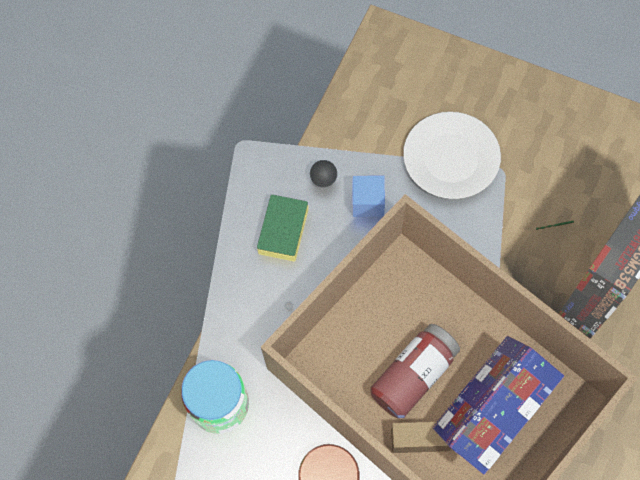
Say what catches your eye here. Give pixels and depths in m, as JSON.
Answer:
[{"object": "sponge", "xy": [282, 227], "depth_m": 1.480}, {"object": "box", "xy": [416, 438], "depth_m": 1.336}]

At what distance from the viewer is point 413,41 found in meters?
1.628

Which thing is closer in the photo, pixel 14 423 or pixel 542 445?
pixel 542 445

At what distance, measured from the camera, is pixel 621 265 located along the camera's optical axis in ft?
3.823

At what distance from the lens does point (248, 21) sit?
266.2cm

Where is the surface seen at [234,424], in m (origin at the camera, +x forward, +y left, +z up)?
(1.370, 0.119, -0.257)

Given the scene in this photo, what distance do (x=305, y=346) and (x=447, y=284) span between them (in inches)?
9.12

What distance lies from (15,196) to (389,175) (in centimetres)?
129.0

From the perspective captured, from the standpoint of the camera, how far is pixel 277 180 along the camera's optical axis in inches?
60.61

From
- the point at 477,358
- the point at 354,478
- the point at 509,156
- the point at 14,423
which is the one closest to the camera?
the point at 354,478

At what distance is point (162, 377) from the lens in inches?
90.63

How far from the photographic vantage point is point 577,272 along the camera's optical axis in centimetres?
147.3

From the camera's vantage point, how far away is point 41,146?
253.4cm

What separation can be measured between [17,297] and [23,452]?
37.7cm

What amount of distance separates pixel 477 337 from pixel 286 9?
4.896 feet

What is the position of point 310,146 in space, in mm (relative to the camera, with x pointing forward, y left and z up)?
(1561, 15, 148)

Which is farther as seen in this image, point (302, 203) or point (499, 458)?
point (302, 203)

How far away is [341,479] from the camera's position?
133.3 cm
